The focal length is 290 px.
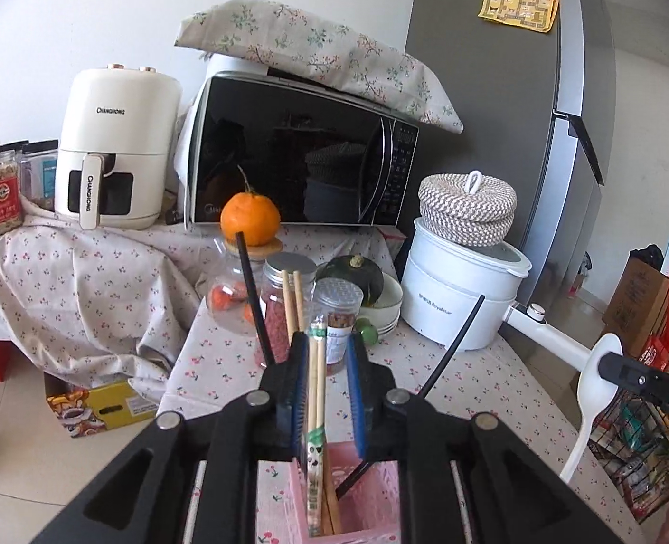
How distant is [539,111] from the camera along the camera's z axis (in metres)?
0.47

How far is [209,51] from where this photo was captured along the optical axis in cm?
27.5

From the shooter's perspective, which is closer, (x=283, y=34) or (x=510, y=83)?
(x=283, y=34)

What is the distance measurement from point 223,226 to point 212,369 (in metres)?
0.18

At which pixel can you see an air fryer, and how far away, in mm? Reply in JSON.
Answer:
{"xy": [116, 150], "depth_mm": 343}

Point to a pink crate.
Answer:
(359, 516)

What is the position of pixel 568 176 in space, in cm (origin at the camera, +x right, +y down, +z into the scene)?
(49.5, -19.8, 44.4)

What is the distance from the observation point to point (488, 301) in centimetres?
41.4

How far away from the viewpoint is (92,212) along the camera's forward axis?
0.32 meters

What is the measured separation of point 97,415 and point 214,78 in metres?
0.66

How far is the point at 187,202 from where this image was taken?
0.42 metres

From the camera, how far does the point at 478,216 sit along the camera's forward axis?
36.7 cm

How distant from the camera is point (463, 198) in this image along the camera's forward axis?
0.37m

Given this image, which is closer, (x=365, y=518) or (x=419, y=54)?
(x=365, y=518)

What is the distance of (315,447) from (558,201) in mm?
637

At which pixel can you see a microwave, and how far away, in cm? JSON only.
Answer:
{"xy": [301, 154], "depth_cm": 47.6}

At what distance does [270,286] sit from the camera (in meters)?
0.30

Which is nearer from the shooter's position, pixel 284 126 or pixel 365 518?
pixel 365 518

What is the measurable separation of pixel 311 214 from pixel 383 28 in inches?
28.82

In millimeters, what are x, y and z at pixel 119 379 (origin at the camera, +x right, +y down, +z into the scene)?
(-419, 213, 430)
